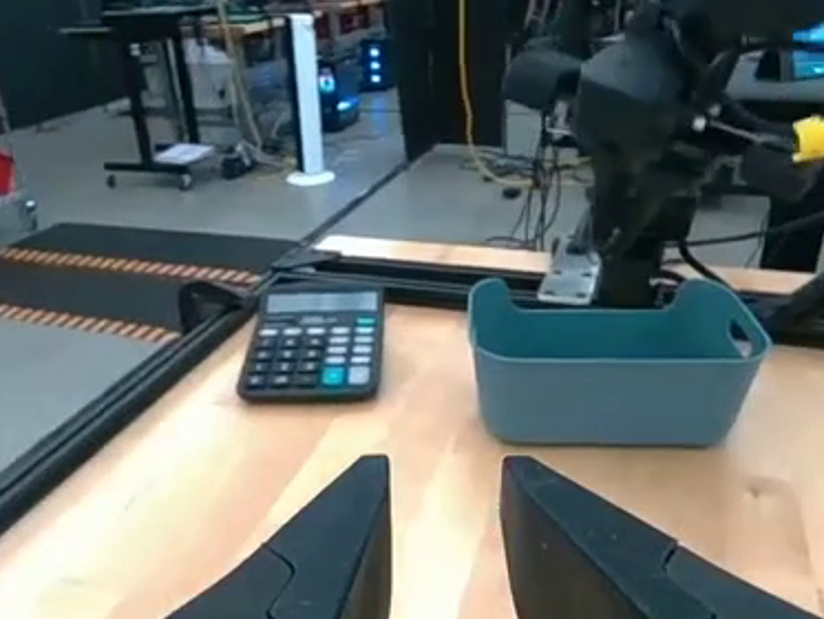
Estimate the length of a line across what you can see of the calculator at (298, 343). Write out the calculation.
Physical span ≈ 11.7 cm
Edge pixels: (250, 343), (381, 343)
Span in the image = 381 − 250 = 131 px
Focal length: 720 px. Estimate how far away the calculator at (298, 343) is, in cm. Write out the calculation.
Distance = focal length × physical span / span in the image = 720 × 11.7 / 131 = 64.3 cm
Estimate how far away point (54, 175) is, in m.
4.93
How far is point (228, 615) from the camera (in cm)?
6.0
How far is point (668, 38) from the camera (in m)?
0.37
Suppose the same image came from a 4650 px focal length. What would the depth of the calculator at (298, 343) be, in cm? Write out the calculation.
Distance = focal length × physical span / span in the image = 4650 × 11.7 / 131 = 415.3 cm
